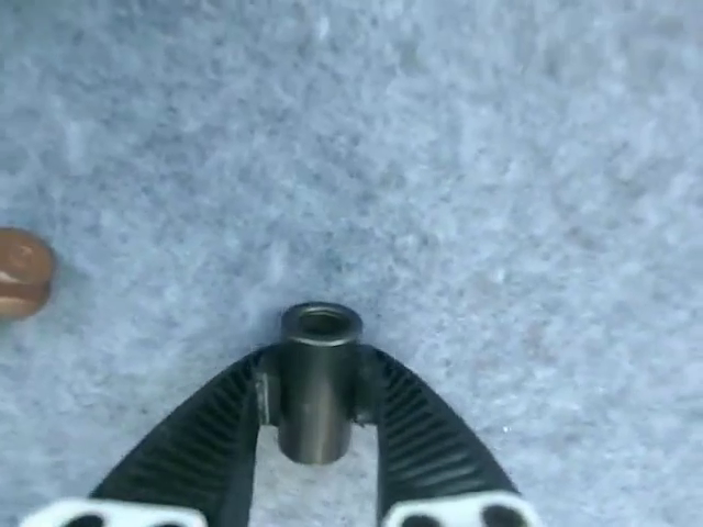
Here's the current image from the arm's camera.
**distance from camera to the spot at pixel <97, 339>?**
The range from the camera to the spot at pixel <97, 339> is 12.5 cm.

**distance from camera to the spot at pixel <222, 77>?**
The range from the camera to the spot at pixel <222, 77> is 9.7 cm.

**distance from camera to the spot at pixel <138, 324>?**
The range from the camera to the spot at pixel <138, 324> is 12.3 cm.

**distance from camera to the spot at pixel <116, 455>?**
The range from the camera to the spot at pixel <116, 455> is 14.0 cm.

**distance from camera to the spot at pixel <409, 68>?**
The range from the camera to the spot at pixel <409, 68> is 9.7 cm.

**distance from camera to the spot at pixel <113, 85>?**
The range from the camera to the spot at pixel <113, 85> is 9.8 cm.

